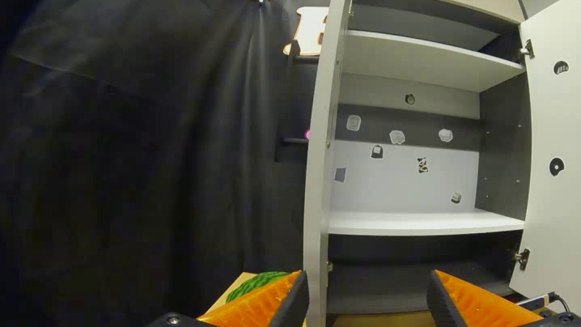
(1) The spot at (355, 145) vs the spot at (274, 102): is the first one farther from the camera? Yes or no?
Solution: no
(2) Please report the distance between the lens and the spot at (373, 116). Round it.
Solution: 69 cm from the camera.
(3) Is the spot at (357, 259) more remote from the camera than the spot at (405, 323)? Yes or no?
Solution: yes
(4) Say how far the spot at (355, 145) is from the spot at (405, 323). Round it.
Solution: approx 57 cm
(5) In terms of depth, which comes first from the camera: the spot at (550, 173) or the spot at (454, 197)?
Solution: The spot at (550, 173) is the nearer one.
